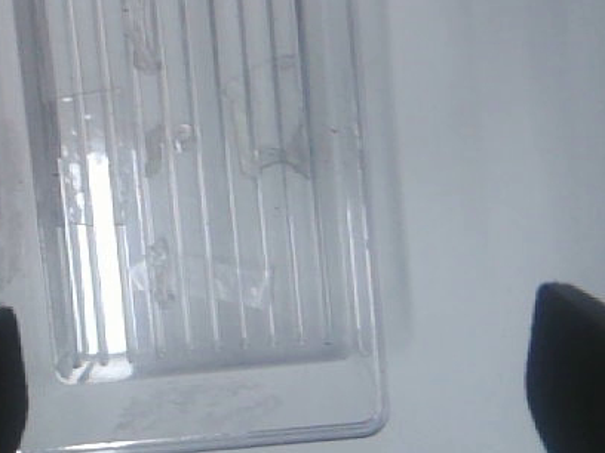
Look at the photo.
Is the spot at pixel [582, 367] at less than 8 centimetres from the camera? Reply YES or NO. NO.
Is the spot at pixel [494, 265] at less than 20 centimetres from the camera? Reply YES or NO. NO.
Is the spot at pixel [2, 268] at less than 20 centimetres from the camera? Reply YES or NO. NO.
